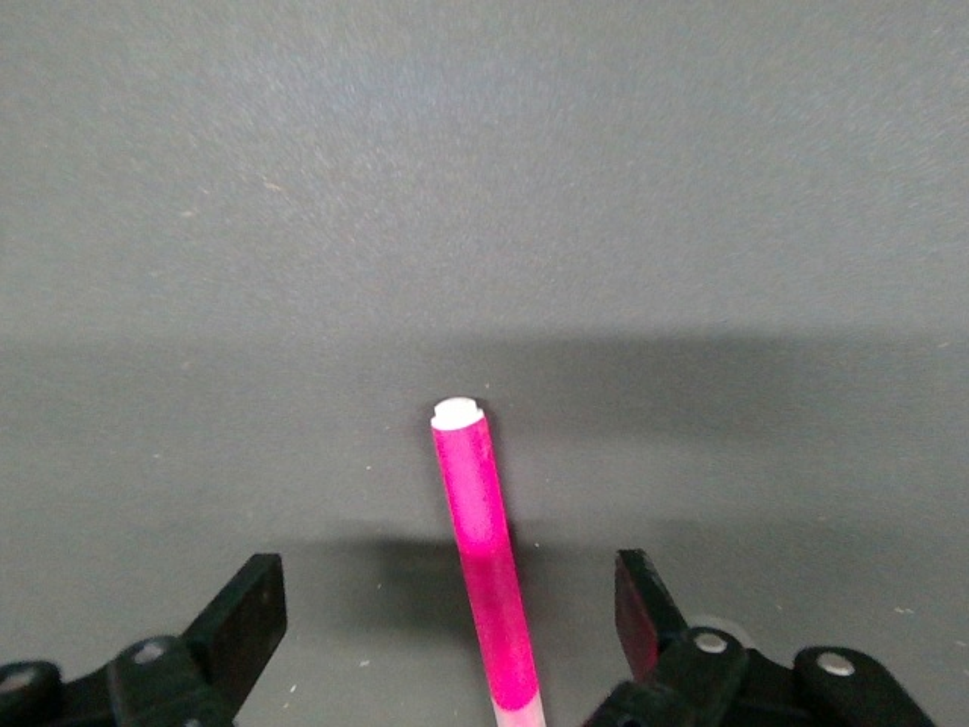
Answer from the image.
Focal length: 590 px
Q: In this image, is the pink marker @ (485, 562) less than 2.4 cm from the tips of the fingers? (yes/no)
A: Yes
